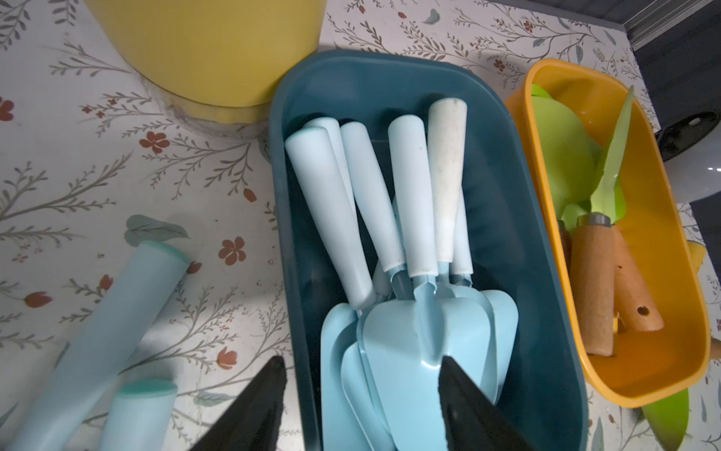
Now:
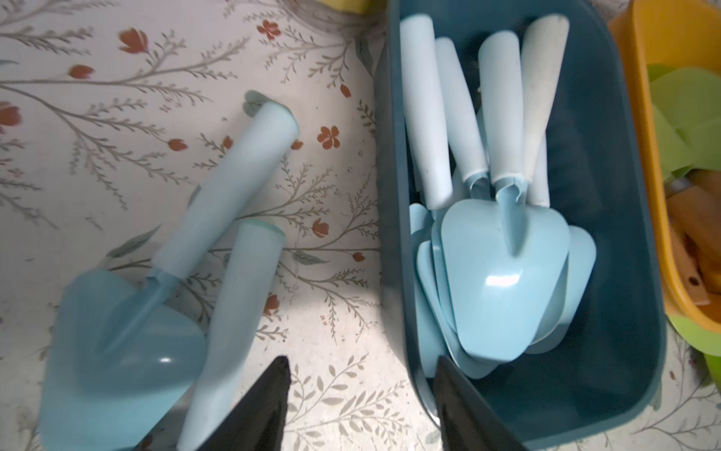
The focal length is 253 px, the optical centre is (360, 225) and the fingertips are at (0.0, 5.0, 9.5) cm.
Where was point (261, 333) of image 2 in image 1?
out of view
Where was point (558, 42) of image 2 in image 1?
[457, 125]
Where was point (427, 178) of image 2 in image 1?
[345, 277]
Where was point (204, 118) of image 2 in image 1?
[73, 259]
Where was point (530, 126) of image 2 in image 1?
[441, 210]
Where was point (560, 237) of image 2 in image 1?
[480, 328]
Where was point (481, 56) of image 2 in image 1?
[390, 138]
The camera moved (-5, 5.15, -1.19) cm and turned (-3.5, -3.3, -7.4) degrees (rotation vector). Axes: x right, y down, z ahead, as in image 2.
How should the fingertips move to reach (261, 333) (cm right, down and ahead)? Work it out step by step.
In image 1: out of view, so can't triangulate
Estimated depth ~ 15.0 cm
Right of the camera ~ -5.8 cm
Down from the camera ~ 6.0 cm
Offset = (right, down, depth) - fingertips = (-5.8, 6.0, 15.0) - (0.0, 5.0, 9.5) = (-5.8, 1.0, 5.5) cm
Would closing now pinch that exact spot? no
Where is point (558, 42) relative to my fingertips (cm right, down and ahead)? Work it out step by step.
In image 1: (457, 125)
Lens distortion: small
With the camera's turn undone = (457, 125) rotated by (3.5, 3.3, 7.4) degrees = (491, 119)
Disparity in y = 119 - 42 = 77 px
Pixels from centre = 119 - 225 = -106 px
Depth = (focal length * move down - pixels from centre * move ahead) / disparity = (253 * 5.15 - (-106) * (-1.19)) / 77 = (1302.95 - 126.14) / 77 = 1176.81 / 77 = 15.3 cm
Right of the camera ~ 12.0 cm
Down from the camera ~ -10.4 cm
Offset = (right, down, depth) - fingertips = (12.0, -10.4, 15.3) - (0.0, 5.0, 9.5) = (12.0, -15.4, 5.8) cm
Would closing now pinch that exact spot? no
